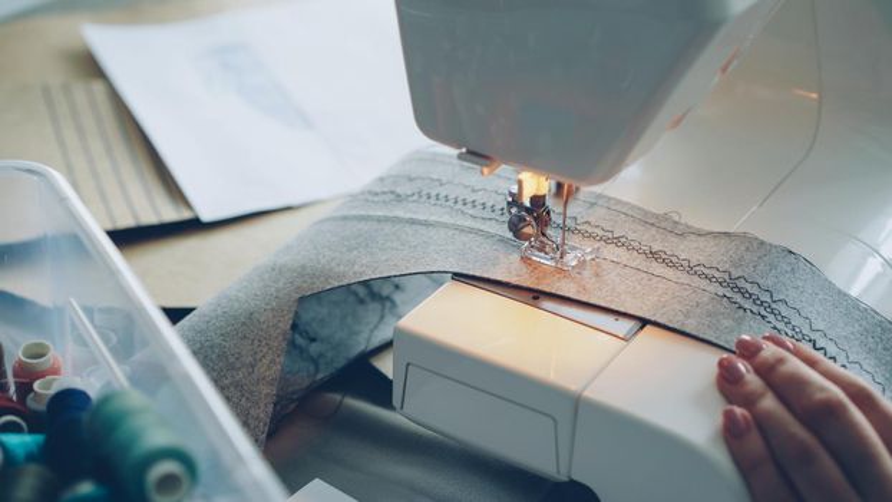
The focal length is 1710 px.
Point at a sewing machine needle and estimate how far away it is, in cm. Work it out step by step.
Position in the image: (564, 223)
Edges: (562, 260), (567, 185)
Span in pixels = √((567 − 562)² + (260 − 185)²) = 75 px
Physical span ≈ 3.2 cm
Depth = focal length × physical span ÷ span in pixels = 1710 × 3.2 ÷ 75 = 73.0 cm
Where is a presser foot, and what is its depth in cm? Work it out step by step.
Position in the image: (555, 254)
Edges: (521, 248), (590, 257)
Span in pixels = √((590 − 521)² + (257 − 248)²) = 70 px
Physical span ≈ 3.1 cm
Depth = focal length × physical span ÷ span in pixels = 1710 × 3.1 ÷ 70 = 75.7 cm
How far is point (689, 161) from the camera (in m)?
0.837
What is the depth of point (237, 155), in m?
1.024
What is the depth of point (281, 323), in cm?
79.4
